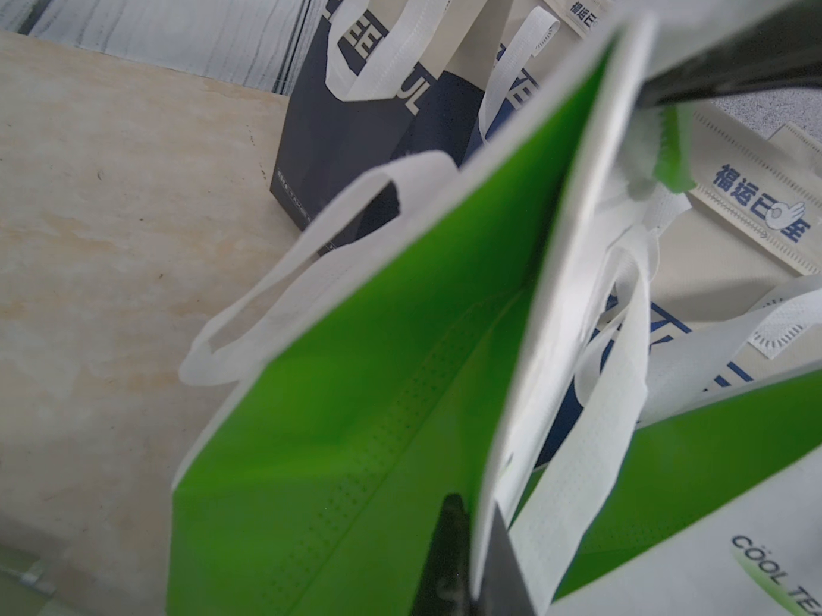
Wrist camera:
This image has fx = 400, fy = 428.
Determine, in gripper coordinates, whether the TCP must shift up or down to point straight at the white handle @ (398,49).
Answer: up
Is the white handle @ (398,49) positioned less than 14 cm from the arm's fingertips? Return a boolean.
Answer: false
